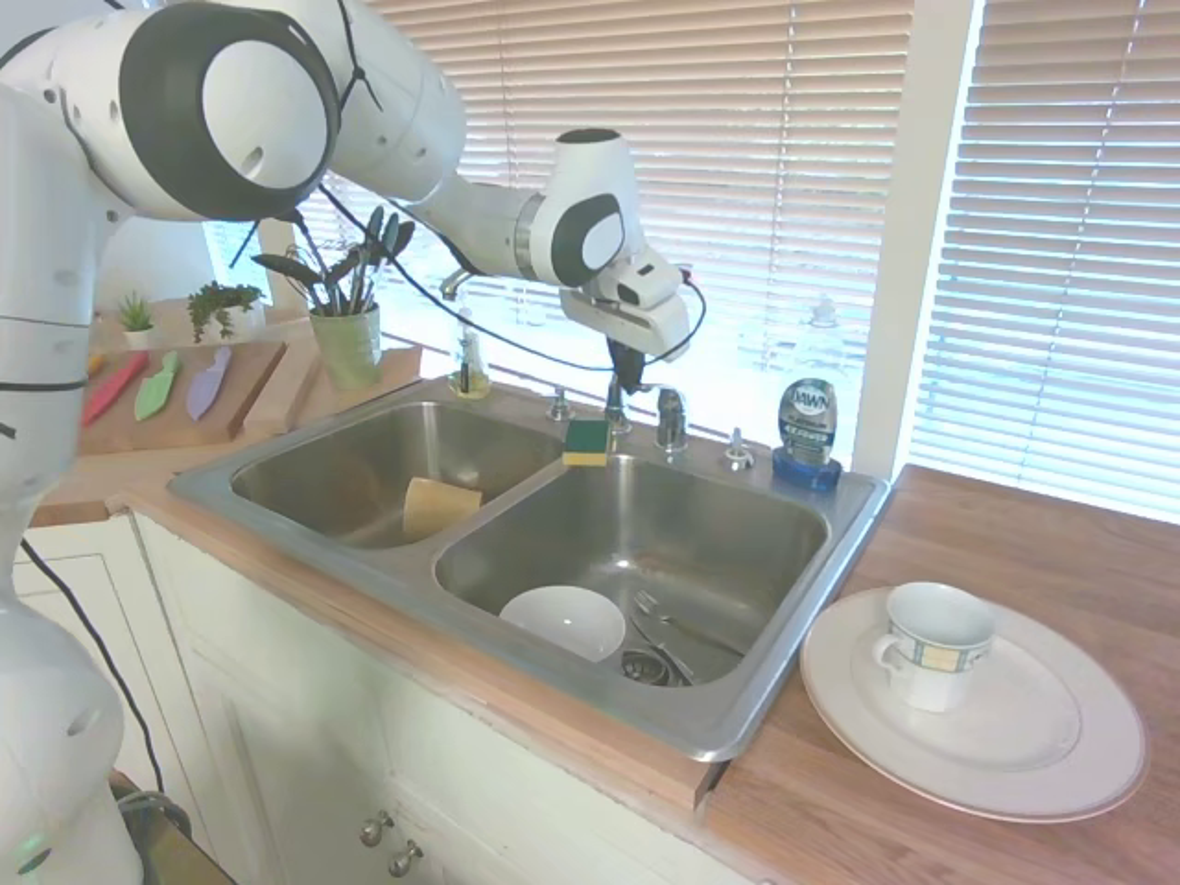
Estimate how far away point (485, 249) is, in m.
0.74
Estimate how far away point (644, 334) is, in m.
0.84
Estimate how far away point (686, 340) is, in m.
0.84
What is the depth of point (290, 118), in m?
0.36
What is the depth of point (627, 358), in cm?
91.4
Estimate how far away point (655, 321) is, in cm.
80.0
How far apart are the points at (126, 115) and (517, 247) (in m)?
0.41
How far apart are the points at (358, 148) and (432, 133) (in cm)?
5.5
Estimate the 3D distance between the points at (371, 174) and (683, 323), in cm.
40.6
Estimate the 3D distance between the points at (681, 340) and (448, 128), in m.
0.39
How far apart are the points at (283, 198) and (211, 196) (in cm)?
3.4
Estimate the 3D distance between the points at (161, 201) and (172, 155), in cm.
5.1
